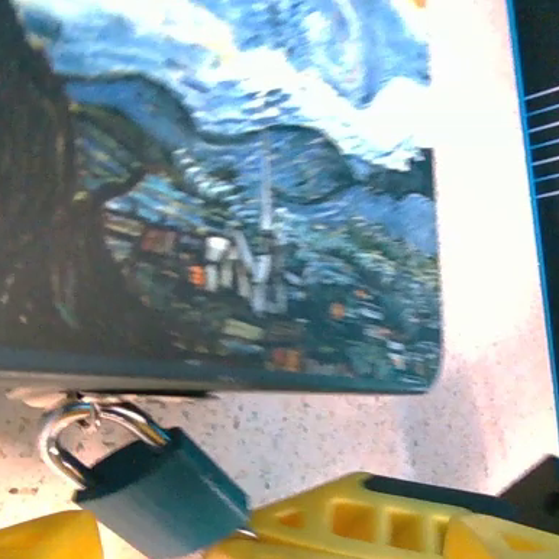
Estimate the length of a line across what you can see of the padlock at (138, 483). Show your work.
True size ≈ 2.3 cm
Opposite edges: (107, 525), (180, 429)
Size in the image = sqrt((180 - 107)^2 + (525 - 429)^2) = 121 px
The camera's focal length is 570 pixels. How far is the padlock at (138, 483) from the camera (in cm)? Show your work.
Distance from the camera = focal length * true size / size in the image = 570 * 2.3 / 121 = 10.8 cm
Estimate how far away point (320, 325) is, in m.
0.096
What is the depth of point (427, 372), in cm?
12.9
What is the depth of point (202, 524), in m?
0.108
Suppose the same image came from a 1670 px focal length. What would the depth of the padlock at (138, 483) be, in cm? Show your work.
Distance from the camera = focal length * true size / size in the image = 1670 * 2.3 / 121 = 31.7 cm
